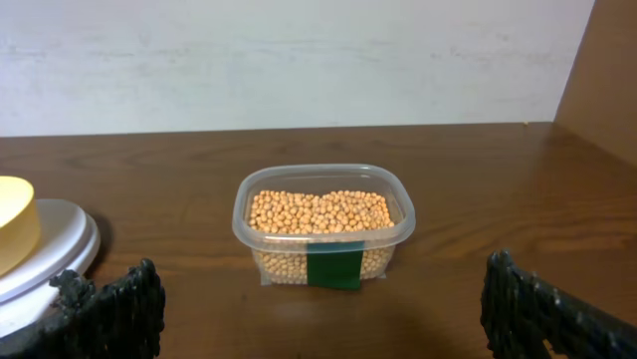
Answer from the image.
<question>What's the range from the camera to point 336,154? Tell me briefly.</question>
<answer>The camera sees point 336,154 at a depth of 52.7 cm.</answer>
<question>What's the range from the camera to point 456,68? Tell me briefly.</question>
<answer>The camera sees point 456,68 at a depth of 57.9 cm.</answer>
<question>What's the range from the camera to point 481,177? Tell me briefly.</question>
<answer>The camera sees point 481,177 at a depth of 46.2 cm.</answer>
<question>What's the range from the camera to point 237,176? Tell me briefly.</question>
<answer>The camera sees point 237,176 at a depth of 47.1 cm.</answer>
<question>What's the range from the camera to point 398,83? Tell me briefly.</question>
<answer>The camera sees point 398,83 at a depth of 58.6 cm.</answer>
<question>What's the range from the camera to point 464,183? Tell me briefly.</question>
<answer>The camera sees point 464,183 at a depth of 44.7 cm.</answer>
